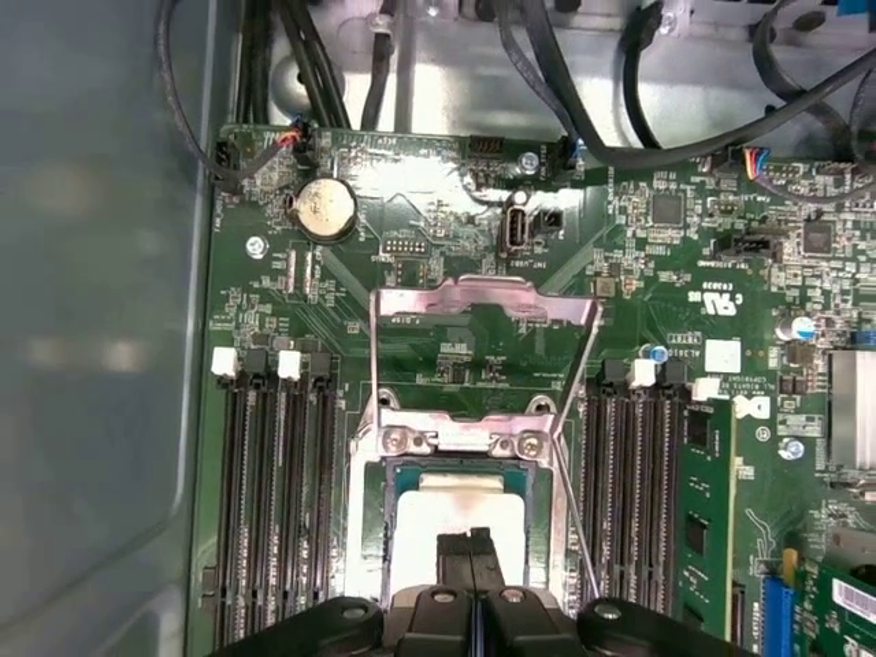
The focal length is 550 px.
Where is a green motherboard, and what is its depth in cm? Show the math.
Position in the image: (716, 293)
Edges: (202, 389), (830, 419)
Apparent size = √((830 − 202)² + (419 − 389)²) = 629 px
True size ≈ 22.5 cm
Distance from the camera = focal length × true size / apparent size = 550 × 22.5 / 629 = 19.7 cm
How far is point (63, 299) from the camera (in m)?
0.114
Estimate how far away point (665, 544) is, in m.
0.188
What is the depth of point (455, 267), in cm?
19.3
